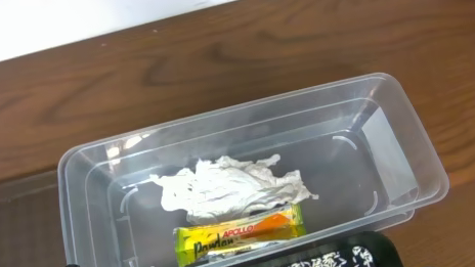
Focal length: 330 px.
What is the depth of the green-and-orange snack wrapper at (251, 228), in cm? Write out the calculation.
True size ≈ 13.5 cm
Edges: (176, 249), (300, 215)
Size in the image = √((300 − 176)² + (249 − 215)²) = 129 px
Depth = focal length × true size ÷ size in the image = 330 × 13.5 ÷ 129 = 34.5 cm
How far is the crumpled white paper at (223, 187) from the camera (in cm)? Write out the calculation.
True size ≈ 15.6 cm
Edges: (160, 202), (299, 171)
Size in the image = √((299 − 160)² + (202 − 171)²) = 142 px
Depth = focal length × true size ÷ size in the image = 330 × 15.6 ÷ 142 = 36.3 cm
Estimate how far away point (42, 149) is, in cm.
39.9
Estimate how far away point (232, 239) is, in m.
0.341
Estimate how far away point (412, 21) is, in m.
0.483
